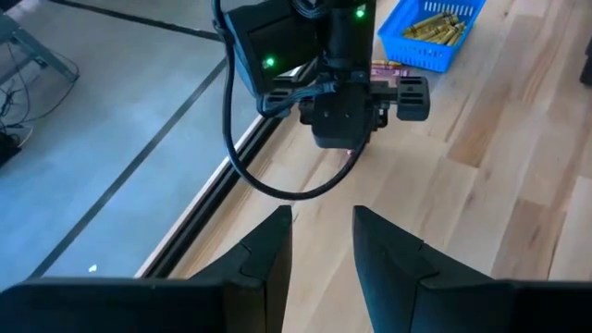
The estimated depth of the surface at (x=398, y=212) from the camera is 350 millimeters.
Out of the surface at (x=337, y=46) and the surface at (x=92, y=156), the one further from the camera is the surface at (x=92, y=156).
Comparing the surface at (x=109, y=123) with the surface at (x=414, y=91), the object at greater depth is the surface at (x=109, y=123).
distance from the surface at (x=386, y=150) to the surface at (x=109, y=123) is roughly 2202 millimeters
